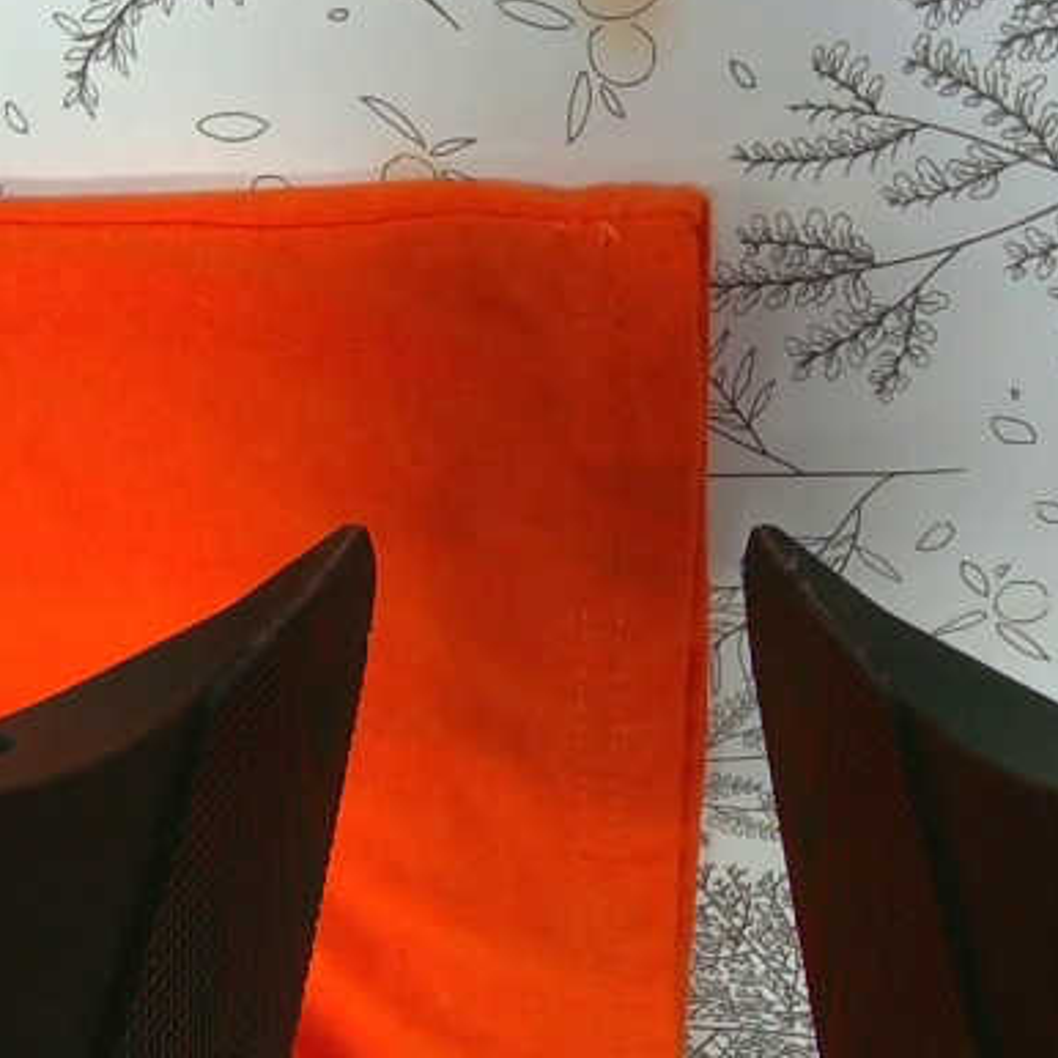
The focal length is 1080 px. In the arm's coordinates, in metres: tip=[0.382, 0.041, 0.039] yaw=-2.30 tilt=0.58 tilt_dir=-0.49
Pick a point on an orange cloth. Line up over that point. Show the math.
Orange cloth: pixel (6, 439)
Going straight down, the gripper lands at: (582, 484)
Gap right in the picture ≈ -0.103 m
Gap up in the picture ≈ 0.002 m
Picture right, in the arm's axes = (cos(yaw), sin(yaw)) = (cos(-2.30), sin(-2.30)) = (-0.666, -0.746)
Picture up, in the arm's axes = (-sin(yaw), cos(yaw)) = (0.746, -0.666)
Move = gap right · picture right + gap up · picture up = -0.103 · (-0.666, -0.746) + 0.002 · (0.746, -0.666) = (0.070, 0.076) m
New position = tip + move = (0.382, 0.041) + (0.070, 0.076) = (0.452, 0.117) m
Length of the move = √(0.070² + 0.076²) = 0.103 m
Lined up before the move (within 0.02 m)? 0.103 ≥ 0.02, so no
